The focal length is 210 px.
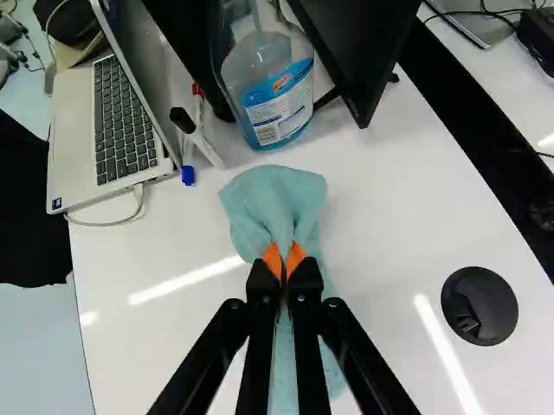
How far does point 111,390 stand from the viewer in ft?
0.826

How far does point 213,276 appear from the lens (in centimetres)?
27.8

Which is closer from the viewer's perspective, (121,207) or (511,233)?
(511,233)

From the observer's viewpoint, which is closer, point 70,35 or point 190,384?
point 190,384

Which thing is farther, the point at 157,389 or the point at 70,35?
the point at 70,35

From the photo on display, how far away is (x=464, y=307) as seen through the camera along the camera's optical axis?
23.8cm

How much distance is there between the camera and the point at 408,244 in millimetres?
263

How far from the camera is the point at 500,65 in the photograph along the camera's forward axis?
30.2 centimetres

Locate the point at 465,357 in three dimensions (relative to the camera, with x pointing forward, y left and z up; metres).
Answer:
(0.226, -0.204, -0.161)

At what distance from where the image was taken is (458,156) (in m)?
0.285

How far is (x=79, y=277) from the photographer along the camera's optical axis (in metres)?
0.296

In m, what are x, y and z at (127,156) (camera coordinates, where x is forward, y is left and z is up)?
(0.324, 0.249, 0.094)

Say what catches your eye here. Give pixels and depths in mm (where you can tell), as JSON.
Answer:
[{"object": "round black cover", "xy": [479, 305], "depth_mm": 237}, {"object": "white bench", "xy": [385, 208], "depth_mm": 278}, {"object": "laptop", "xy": [117, 129], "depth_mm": 340}, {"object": "green towel", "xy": [273, 197]}]

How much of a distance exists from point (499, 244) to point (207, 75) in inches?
16.52

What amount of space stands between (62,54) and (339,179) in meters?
0.628

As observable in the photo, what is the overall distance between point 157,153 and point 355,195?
1.009 feet

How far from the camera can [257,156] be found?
1.045ft

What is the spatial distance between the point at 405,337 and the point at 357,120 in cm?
26.8
